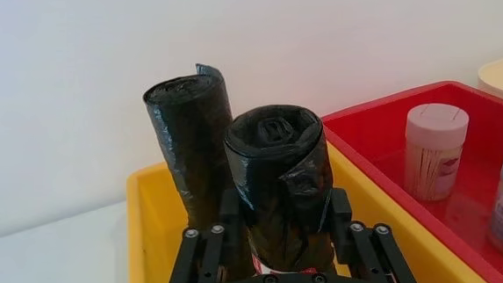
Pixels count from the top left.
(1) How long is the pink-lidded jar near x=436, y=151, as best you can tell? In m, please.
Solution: 0.098 m.
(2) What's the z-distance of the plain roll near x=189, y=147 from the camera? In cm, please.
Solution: 21.4 cm.
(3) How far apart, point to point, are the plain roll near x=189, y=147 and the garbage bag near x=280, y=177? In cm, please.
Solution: 8.3 cm.
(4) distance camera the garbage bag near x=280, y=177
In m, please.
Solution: 0.156 m.
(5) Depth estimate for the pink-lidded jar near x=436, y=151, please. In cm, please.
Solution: 32.0 cm.
